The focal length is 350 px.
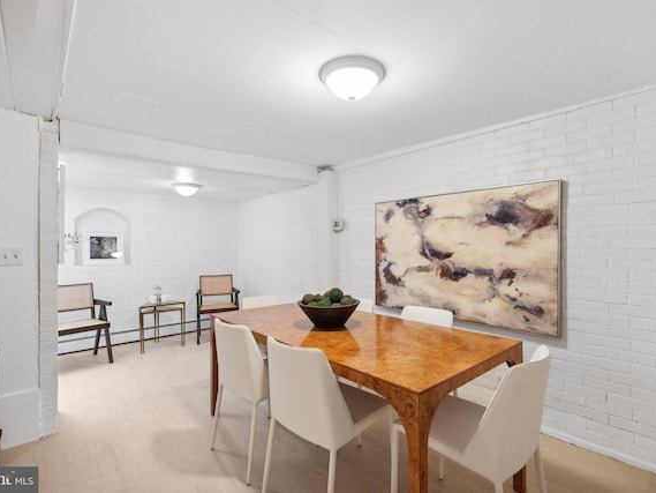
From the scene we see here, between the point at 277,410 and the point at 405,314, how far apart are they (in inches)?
51.9

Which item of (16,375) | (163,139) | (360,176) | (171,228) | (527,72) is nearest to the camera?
(527,72)

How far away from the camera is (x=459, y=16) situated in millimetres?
1472

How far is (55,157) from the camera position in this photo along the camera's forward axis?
8.22 feet

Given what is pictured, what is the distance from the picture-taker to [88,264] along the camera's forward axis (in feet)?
15.3

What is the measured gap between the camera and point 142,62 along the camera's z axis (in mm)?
1821

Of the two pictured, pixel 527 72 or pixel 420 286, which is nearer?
pixel 527 72

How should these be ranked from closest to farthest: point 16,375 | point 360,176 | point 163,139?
point 16,375, point 163,139, point 360,176

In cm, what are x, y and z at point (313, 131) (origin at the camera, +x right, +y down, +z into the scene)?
(-13, -97, 292)

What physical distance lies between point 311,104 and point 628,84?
6.32ft

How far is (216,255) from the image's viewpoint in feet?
19.1

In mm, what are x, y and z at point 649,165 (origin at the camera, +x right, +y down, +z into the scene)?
(1931, -484, 2087)

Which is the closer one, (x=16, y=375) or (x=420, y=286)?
(x=16, y=375)

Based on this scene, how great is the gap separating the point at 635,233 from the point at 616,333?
2.08ft

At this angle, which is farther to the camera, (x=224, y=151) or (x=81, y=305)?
(x=81, y=305)

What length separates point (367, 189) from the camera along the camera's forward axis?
3.81 metres

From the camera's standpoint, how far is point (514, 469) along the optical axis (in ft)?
4.68

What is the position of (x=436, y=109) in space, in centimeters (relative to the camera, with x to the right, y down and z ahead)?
(76, -97, 245)

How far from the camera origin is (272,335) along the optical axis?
209cm

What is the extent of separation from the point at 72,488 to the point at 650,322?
345cm

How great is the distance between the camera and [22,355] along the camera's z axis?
238 cm

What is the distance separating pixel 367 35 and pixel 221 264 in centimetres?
491

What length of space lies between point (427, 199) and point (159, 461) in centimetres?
283
